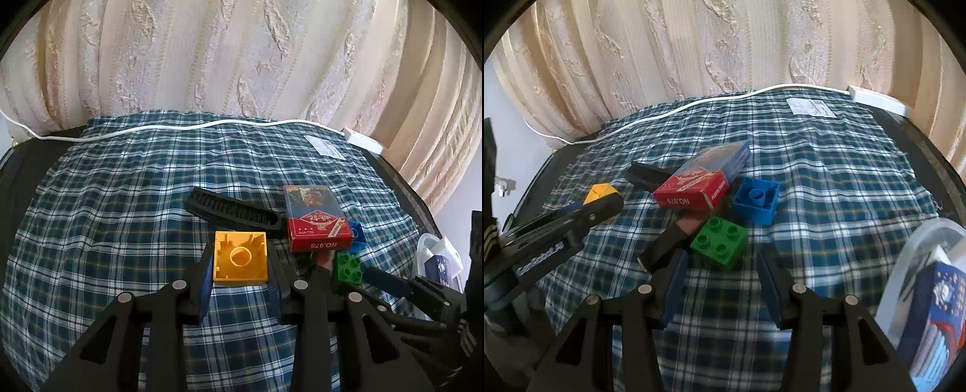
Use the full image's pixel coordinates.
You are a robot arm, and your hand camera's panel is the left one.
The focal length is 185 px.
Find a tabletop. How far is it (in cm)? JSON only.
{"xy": [120, 211], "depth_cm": 16.8}
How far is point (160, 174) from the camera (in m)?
0.214
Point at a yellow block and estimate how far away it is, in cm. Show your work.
Location: (240, 259)
Edge pixels: (240, 286), (241, 231)
Apparent size = sqrt((241 - 240)^2 + (286 - 231)^2) = 55 px
Physical size: about 3.4 cm
Distance from the camera = focal length * physical size / apparent size = 185 * 3.4 / 55 = 11.4 cm
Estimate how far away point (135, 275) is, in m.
0.128
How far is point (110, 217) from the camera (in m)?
0.159
